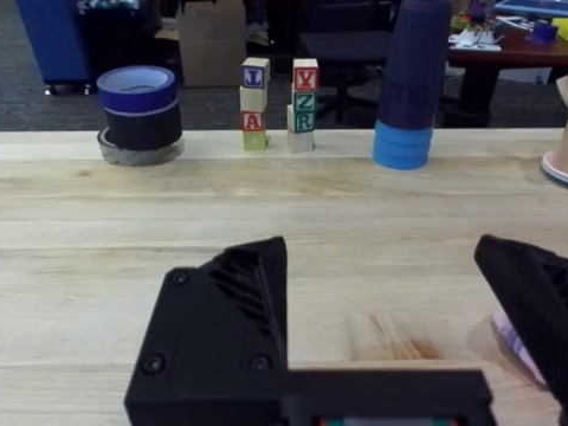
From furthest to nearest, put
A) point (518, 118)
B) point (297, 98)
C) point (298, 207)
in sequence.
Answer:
point (518, 118) → point (297, 98) → point (298, 207)

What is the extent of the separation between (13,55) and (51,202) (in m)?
3.842

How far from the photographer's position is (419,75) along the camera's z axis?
0.501 metres

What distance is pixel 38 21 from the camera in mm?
2591

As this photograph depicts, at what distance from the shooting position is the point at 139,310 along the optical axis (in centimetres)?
37.5

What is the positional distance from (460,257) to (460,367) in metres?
0.130

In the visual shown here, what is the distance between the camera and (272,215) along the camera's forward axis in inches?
19.15

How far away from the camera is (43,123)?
8.246ft

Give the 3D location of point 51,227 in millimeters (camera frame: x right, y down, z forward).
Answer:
(-252, 16, 468)

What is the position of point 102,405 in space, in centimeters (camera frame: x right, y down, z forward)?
(-12.9, 13.7, 30.6)

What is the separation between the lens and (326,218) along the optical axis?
48.2 centimetres

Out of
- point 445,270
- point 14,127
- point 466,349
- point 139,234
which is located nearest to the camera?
point 466,349

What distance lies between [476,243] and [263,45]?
310.0 cm

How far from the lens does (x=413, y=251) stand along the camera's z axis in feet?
1.437

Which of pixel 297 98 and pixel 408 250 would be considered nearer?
pixel 408 250

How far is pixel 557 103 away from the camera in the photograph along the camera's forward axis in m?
2.881

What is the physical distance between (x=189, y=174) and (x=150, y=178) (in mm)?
49

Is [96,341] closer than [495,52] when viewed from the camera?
Yes

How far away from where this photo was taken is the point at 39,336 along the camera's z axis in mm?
353

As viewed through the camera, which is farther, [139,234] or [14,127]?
[14,127]

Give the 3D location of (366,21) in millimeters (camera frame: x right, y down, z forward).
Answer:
(443, -1028, 2330)

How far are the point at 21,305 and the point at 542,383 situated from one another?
1.411ft

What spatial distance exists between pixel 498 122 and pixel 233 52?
178.6 cm
